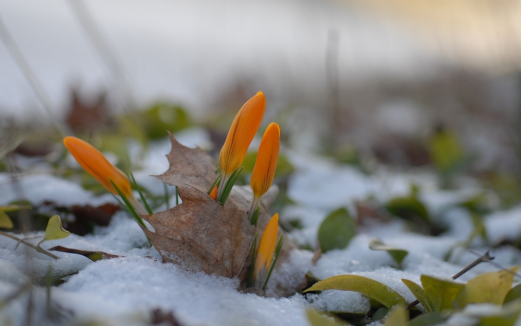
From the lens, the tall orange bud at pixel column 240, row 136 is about 8.3 inches away.
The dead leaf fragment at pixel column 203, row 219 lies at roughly 8.6 inches from the camera.
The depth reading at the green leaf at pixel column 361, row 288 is 8.5 inches.
